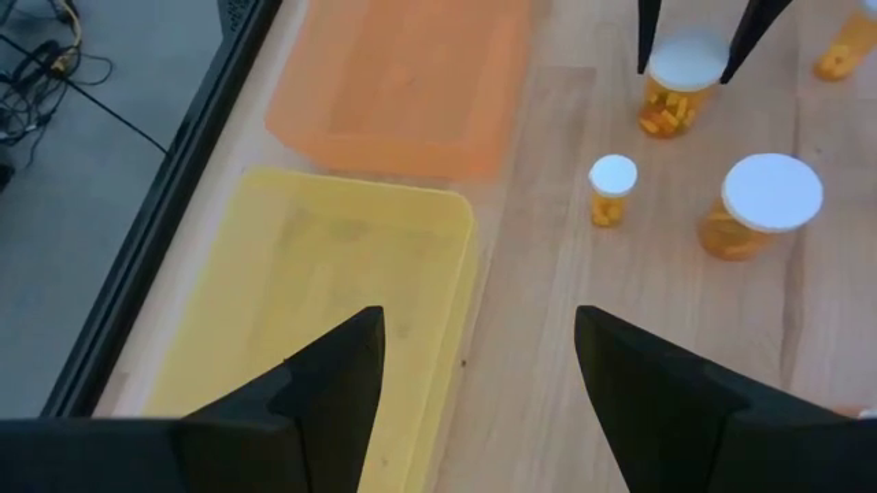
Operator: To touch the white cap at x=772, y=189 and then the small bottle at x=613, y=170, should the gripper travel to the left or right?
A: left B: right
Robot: A
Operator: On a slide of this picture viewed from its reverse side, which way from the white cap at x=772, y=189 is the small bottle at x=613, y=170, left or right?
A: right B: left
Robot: A
